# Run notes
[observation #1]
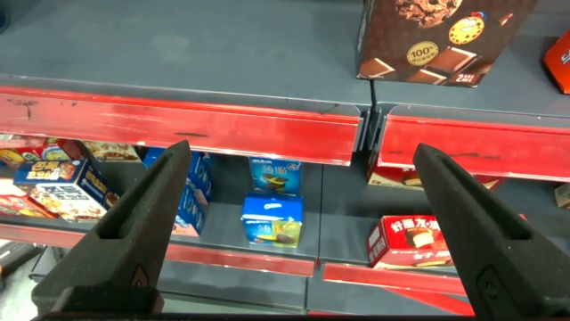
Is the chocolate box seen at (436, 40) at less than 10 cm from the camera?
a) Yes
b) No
b
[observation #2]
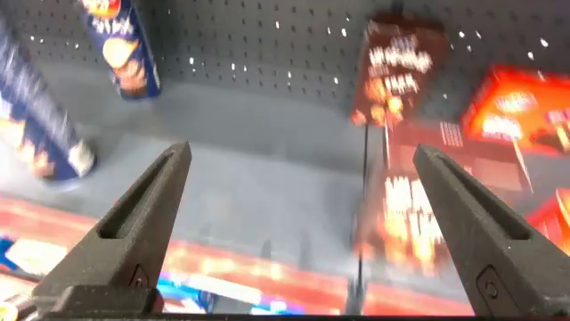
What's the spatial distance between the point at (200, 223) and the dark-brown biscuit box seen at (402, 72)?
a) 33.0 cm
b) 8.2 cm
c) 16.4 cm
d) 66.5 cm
a
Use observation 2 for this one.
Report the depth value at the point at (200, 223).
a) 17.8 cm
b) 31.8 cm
b
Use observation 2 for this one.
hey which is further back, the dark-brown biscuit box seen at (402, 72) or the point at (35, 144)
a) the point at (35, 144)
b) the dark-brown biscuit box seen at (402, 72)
b
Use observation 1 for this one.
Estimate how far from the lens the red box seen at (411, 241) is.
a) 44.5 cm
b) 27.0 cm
a
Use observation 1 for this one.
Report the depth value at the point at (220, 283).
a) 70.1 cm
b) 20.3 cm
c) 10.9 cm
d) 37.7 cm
a
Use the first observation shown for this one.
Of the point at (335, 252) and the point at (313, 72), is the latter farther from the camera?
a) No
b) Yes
a
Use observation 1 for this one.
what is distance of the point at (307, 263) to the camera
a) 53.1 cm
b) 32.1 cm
a
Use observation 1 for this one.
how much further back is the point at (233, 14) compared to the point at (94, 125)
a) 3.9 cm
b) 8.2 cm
a
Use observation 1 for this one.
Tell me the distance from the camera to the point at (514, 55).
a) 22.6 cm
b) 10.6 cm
a
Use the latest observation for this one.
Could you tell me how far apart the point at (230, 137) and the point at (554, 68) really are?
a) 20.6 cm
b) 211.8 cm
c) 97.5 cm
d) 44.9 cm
d
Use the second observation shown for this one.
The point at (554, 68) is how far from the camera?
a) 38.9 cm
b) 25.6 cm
a
